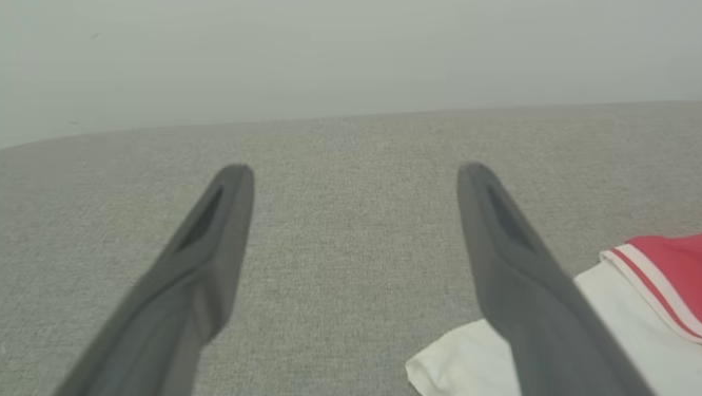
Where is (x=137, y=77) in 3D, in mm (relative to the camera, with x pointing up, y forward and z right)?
(146, 625, -259)

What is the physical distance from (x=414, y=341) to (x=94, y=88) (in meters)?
0.56

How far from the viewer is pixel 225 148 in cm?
43.1

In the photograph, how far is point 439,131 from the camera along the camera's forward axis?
0.42m

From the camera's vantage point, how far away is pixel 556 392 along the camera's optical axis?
0.215 ft

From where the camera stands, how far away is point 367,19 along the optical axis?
0.58 meters

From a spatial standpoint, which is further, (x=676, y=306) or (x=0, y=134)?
(x=0, y=134)

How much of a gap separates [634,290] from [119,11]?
581mm

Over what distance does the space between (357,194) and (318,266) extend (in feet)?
0.23

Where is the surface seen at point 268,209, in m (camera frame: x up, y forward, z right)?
(-0.007, 0.344, -0.054)

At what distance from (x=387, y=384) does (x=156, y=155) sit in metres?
0.29

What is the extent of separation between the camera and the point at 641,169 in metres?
0.35

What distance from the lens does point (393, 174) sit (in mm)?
369

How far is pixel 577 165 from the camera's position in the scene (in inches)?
14.15

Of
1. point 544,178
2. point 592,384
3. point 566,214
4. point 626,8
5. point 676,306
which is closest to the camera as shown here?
point 592,384

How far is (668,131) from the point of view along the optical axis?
1.290ft

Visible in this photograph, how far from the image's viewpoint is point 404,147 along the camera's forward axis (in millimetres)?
404

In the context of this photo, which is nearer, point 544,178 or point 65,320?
point 65,320

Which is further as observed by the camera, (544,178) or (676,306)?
(544,178)

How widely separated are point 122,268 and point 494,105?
47.2 centimetres

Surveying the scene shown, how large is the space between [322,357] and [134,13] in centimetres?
49.7

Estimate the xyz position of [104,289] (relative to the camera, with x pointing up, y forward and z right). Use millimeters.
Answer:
(-50, 296, -136)

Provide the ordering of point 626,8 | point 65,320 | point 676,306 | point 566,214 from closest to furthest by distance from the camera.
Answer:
point 676,306 < point 65,320 < point 566,214 < point 626,8
